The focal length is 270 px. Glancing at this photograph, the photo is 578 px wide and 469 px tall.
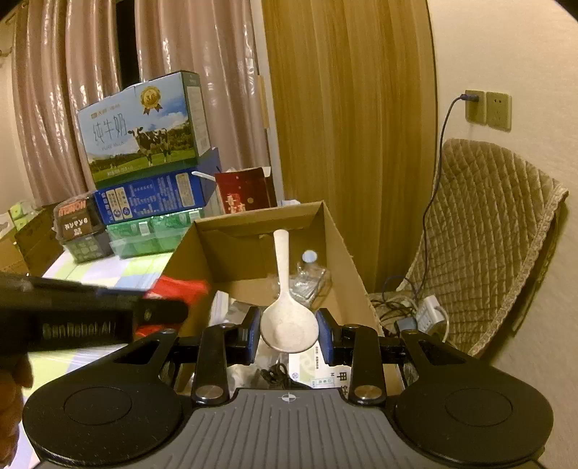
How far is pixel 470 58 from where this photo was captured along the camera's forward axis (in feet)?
1.463

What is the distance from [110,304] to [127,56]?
5.642ft

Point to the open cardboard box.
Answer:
[340, 253]

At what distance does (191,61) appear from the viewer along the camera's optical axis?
3.939ft

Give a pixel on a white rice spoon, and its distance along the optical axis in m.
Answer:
[287, 321], 0.145 m

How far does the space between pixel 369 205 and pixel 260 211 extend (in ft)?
1.675

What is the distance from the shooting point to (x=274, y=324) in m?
0.145

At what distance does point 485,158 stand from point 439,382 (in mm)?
654

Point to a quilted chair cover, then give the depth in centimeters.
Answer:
(484,231), 51.3 centimeters

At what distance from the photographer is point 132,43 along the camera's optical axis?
1.049m

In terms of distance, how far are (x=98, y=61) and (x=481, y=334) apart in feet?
7.000

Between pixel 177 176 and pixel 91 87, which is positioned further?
pixel 91 87

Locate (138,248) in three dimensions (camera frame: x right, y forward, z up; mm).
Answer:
(-365, 592, 2)

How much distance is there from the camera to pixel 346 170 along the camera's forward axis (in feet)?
2.479

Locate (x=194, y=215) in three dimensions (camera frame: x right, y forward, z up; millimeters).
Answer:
(-204, 562, 75)

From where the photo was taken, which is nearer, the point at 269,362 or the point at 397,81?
the point at 269,362

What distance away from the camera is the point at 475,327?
0.530 metres

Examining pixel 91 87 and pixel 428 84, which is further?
pixel 91 87

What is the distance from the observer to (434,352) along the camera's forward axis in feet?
0.243

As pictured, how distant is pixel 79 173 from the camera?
4.339 feet

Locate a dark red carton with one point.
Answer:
(242, 191)
